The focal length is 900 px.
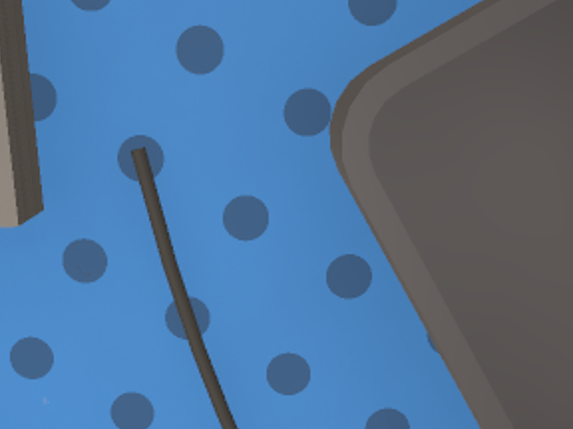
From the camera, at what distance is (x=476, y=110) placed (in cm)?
24.4

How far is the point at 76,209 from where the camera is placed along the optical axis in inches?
9.74

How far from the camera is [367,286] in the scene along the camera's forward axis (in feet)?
0.833

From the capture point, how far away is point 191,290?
0.252m

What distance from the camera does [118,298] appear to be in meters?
0.252

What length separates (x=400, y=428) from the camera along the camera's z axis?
261mm
